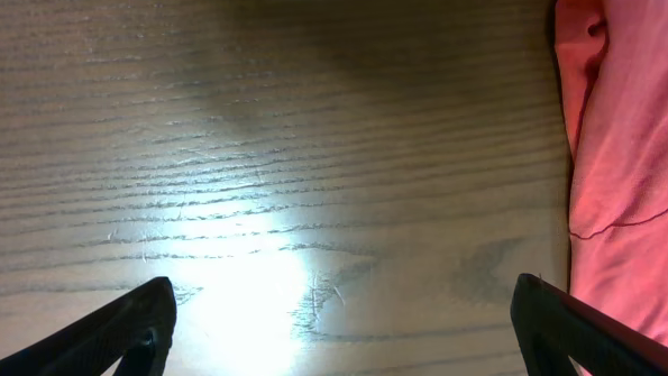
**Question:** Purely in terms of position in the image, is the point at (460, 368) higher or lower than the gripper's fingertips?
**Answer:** The point at (460, 368) is lower in the image.

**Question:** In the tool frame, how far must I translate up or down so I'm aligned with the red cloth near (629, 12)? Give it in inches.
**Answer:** It's 2.7in up in the gripper's frame.

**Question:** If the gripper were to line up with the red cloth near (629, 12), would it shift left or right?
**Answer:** Right, that's it.

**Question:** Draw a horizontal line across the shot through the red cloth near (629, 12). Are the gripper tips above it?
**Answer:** No.

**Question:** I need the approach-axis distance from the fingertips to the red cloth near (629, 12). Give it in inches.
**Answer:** Estimated 3.2in.

